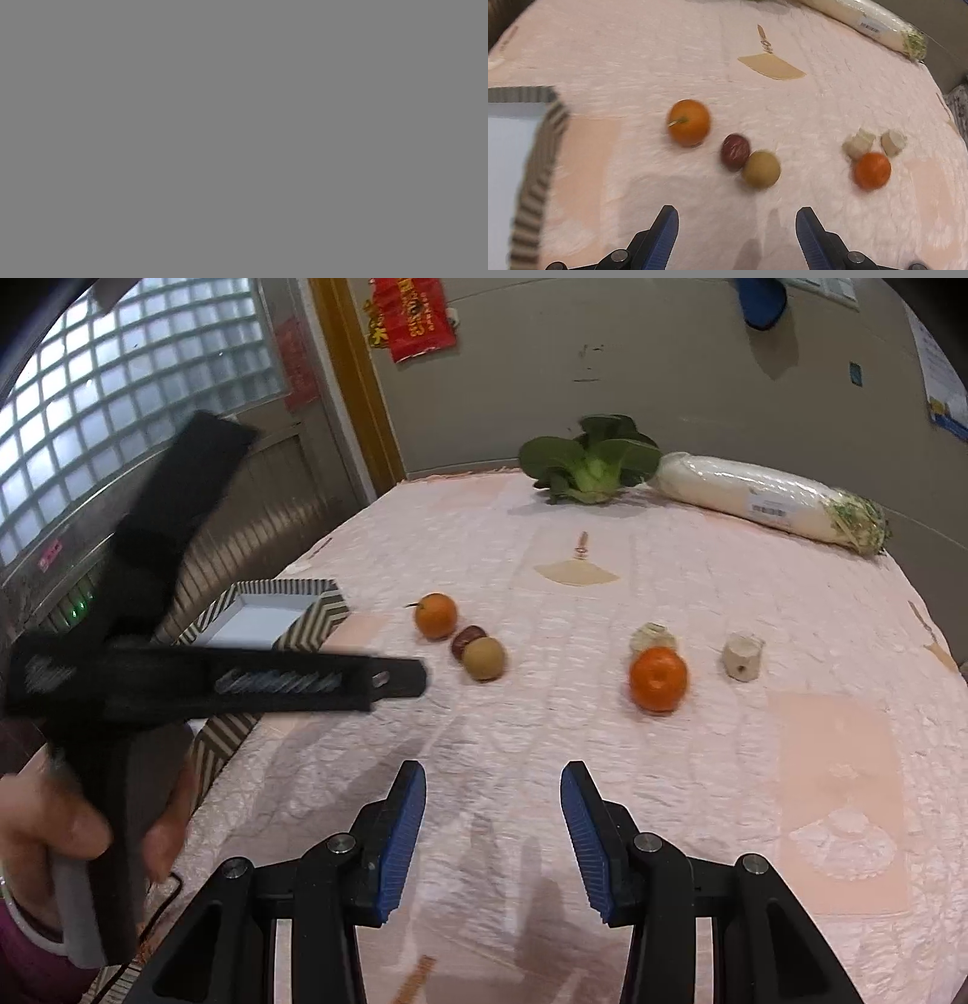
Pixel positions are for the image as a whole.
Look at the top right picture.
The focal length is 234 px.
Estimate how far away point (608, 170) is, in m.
0.152
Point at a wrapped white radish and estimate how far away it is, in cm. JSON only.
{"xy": [856, 11], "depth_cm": 30.5}
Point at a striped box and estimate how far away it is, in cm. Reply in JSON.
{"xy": [539, 174], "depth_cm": 11.7}
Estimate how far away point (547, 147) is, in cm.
12.7
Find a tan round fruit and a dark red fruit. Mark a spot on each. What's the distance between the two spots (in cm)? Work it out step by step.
Tan round fruit: at (761, 170), depth ≈ 15.7 cm
Dark red fruit: at (734, 152), depth ≈ 16.5 cm
Gap across the image ≈ 2.2 cm
Depth gap = 16.5 − 15.7 = 0.8 cm
Straight-line distance = √(gap across the image² + depth gap²) = √(2.2² + 0.8²) = 2.3 cm
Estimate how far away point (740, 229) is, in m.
0.155
